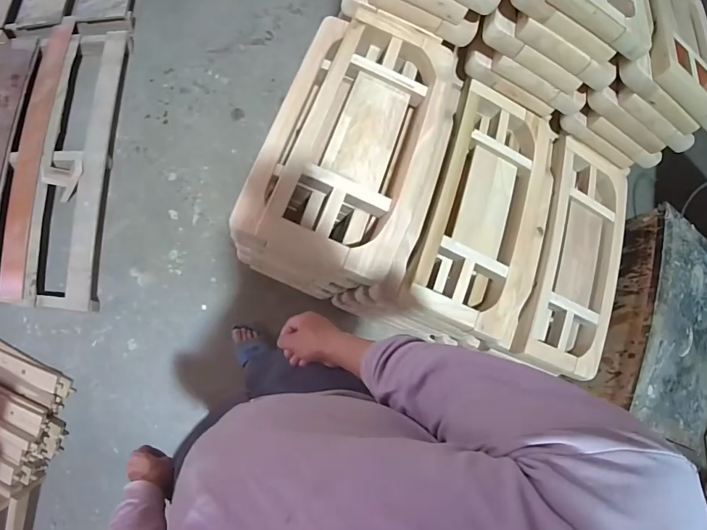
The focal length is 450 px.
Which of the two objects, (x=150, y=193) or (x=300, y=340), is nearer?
(x=300, y=340)

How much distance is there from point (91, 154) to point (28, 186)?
22.8 cm

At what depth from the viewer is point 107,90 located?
1177 mm

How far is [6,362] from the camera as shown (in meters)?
1.003

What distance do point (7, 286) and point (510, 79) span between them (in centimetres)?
145.1

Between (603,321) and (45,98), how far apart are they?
1.699m

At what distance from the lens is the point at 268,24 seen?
4.769ft

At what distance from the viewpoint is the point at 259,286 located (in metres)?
1.341

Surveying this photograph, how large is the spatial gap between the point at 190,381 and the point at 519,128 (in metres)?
1.127

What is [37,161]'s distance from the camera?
1.083 metres

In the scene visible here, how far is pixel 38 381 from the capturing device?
3.427 feet

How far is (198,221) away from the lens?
1.314m

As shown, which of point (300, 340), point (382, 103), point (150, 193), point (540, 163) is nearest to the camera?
point (300, 340)

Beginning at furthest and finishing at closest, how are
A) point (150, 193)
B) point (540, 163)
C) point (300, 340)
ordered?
point (150, 193) > point (540, 163) > point (300, 340)

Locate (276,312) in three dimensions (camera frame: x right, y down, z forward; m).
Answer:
(-0.231, 0.147, 1.343)

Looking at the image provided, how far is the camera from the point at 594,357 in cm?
90.1

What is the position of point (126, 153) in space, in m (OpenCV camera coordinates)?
(-0.726, -0.357, 1.272)

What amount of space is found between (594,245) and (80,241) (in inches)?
54.05

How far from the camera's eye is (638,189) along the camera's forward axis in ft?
6.020

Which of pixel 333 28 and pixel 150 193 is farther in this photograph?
pixel 150 193

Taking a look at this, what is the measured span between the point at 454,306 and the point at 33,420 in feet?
3.746

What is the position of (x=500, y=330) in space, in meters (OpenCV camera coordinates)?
(0.298, 0.132, 0.856)
